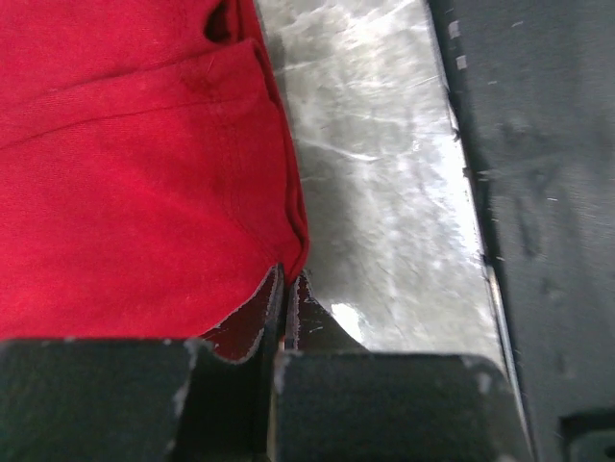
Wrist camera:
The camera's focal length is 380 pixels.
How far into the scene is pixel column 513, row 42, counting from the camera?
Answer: 12.4 cm.
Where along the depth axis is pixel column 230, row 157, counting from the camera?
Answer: 14.4 cm.
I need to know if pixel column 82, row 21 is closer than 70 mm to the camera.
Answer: No.
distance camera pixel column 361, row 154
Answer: 14.5 cm.
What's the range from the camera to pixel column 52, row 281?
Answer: 17.2 cm.
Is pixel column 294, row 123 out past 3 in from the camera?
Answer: Yes.
